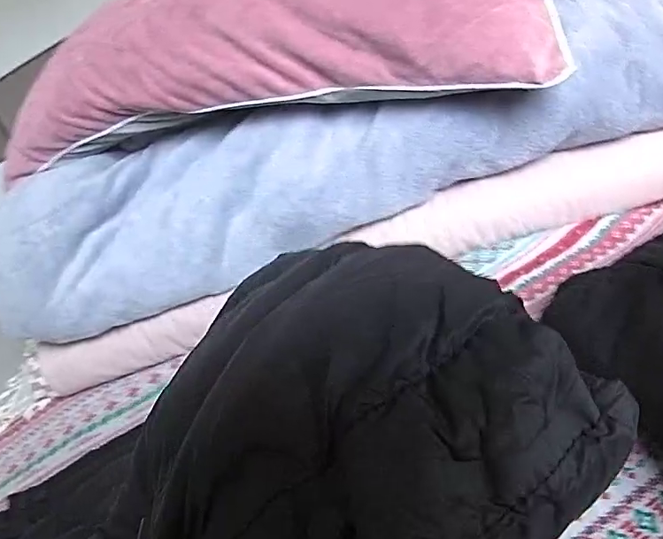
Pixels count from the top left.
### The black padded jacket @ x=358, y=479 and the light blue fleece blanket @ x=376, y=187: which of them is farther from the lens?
light blue fleece blanket

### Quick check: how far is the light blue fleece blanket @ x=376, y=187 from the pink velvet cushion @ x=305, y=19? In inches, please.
6.3

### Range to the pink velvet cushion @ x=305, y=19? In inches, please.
17.6

